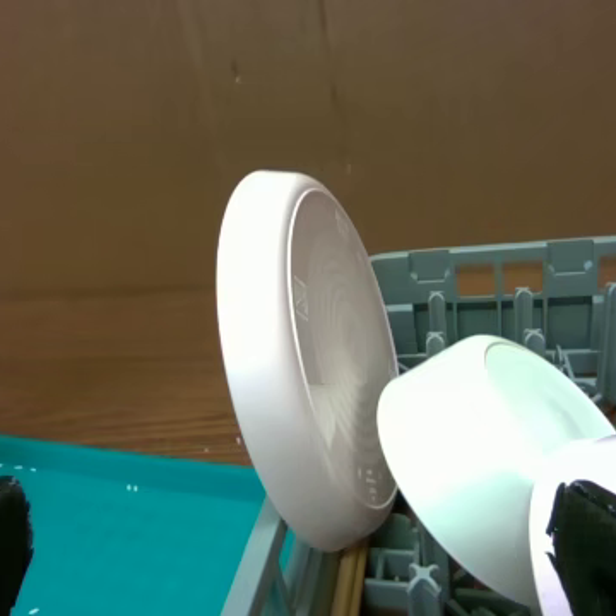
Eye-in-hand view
[request] Do you know how far the fingertips are from the upright plate at (305, 394) (cm)? Number only.
[reply] 10.2
